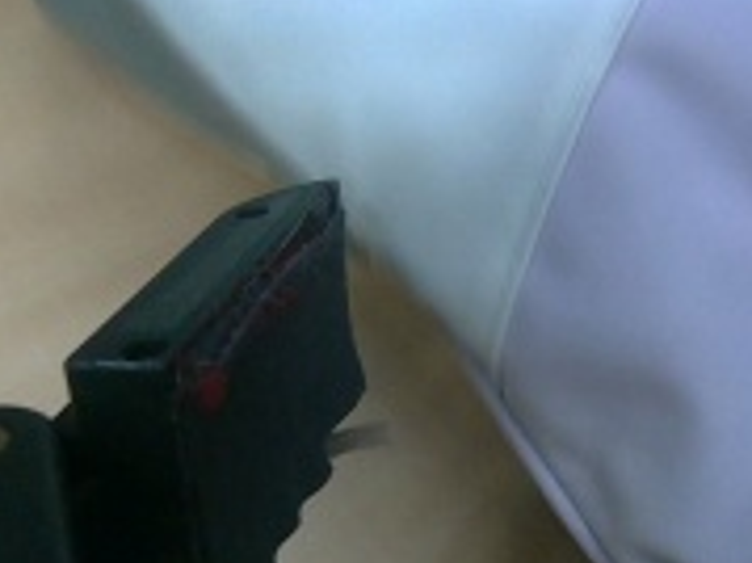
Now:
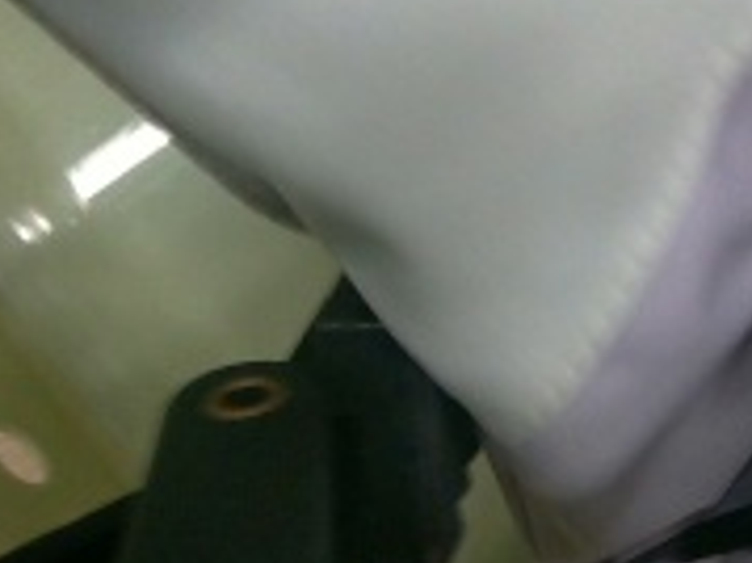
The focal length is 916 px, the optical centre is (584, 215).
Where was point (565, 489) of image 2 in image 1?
moved
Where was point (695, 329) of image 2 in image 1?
moved
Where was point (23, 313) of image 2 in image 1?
out of view
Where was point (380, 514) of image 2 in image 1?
on the gripper
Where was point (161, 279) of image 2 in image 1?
out of view
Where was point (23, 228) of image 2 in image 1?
out of view
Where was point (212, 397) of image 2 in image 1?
on the gripper
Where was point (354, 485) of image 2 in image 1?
on the gripper
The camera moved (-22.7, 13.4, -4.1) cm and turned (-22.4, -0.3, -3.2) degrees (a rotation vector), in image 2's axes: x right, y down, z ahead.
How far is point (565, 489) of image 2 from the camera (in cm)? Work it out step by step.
In image 1: it moved, so can't triangulate
Depth ≈ 7.5 cm
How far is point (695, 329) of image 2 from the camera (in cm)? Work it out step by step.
In image 1: it moved, so can't triangulate
Depth ≈ 7.2 cm
